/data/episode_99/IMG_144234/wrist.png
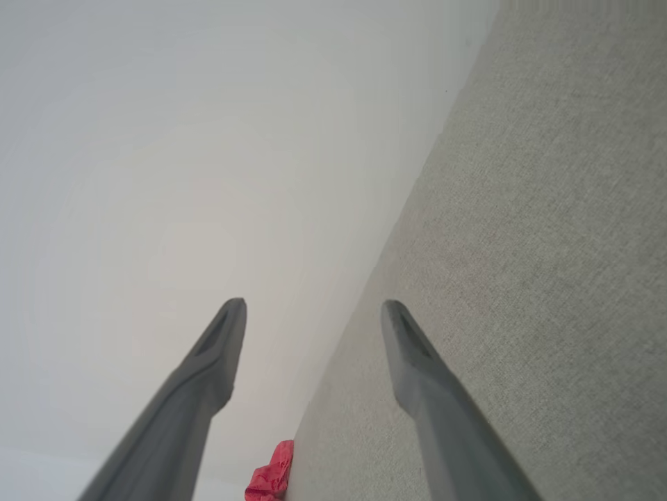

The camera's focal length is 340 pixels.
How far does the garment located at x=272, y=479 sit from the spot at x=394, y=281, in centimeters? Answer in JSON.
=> {"result_cm": 45.0}
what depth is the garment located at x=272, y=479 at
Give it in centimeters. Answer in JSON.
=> {"result_cm": 58.1}
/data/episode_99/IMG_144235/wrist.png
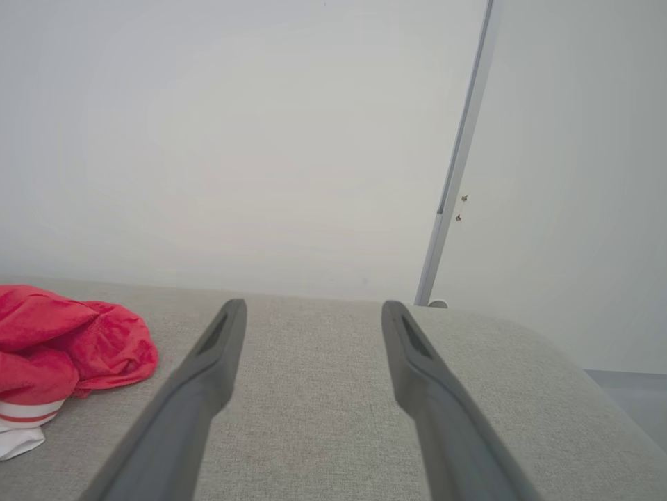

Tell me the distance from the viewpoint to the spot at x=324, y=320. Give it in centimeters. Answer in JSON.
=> {"result_cm": 42.1}
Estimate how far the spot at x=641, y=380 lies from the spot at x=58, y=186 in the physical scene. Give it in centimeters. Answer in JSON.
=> {"result_cm": 145.7}
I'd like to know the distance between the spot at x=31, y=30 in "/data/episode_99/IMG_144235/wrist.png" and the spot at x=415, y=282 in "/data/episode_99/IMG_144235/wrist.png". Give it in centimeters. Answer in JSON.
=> {"result_cm": 73.9}
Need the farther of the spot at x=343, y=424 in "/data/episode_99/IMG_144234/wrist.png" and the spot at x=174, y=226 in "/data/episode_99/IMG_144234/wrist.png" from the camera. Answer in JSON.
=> {"result": "spot at x=174, y=226 in \"/data/episode_99/IMG_144234/wrist.png\""}
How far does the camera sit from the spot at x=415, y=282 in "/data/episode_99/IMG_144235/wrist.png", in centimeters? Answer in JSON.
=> {"result_cm": 69.1}
